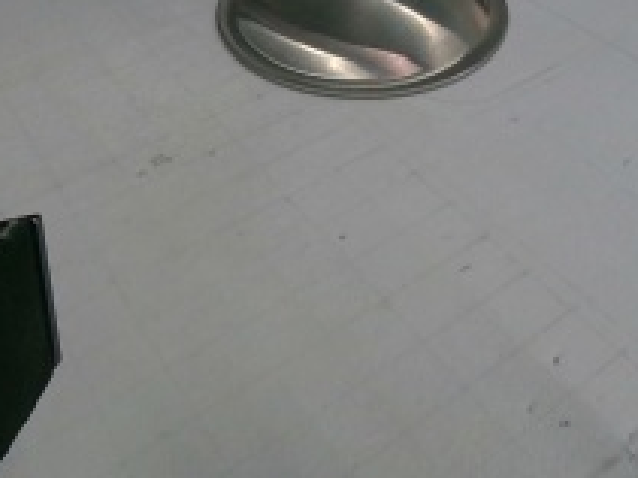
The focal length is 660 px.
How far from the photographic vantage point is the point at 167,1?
34.7cm

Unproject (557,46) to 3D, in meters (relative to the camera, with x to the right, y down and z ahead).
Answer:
(0.114, -0.092, 0.315)

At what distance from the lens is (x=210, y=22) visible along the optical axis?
0.332 metres

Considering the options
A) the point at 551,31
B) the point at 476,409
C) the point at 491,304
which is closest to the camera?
the point at 476,409

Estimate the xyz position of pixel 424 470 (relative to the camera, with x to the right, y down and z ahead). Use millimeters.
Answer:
(29, 65, 188)

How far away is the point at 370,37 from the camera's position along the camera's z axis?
0.310m

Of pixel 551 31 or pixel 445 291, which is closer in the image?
pixel 445 291

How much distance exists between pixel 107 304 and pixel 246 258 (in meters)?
0.050

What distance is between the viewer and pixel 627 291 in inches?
8.89

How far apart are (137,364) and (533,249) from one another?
0.142m

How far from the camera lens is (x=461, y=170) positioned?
0.863 ft

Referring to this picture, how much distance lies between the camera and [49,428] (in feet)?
0.642

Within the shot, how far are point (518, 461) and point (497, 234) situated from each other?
83 millimetres

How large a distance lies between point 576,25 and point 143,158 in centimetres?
22.0

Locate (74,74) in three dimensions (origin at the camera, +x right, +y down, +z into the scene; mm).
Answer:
(-117, -79, 306)

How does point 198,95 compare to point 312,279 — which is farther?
point 198,95

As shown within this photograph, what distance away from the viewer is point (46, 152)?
0.272 metres

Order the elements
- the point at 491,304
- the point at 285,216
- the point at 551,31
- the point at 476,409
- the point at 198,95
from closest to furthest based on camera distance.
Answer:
the point at 476,409 → the point at 491,304 → the point at 285,216 → the point at 198,95 → the point at 551,31

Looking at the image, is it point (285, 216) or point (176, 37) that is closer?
point (285, 216)

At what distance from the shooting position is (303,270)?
0.764 ft

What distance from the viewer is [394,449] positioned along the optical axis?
0.192 m

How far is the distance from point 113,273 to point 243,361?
0.197 feet

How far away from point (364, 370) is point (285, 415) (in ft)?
0.093
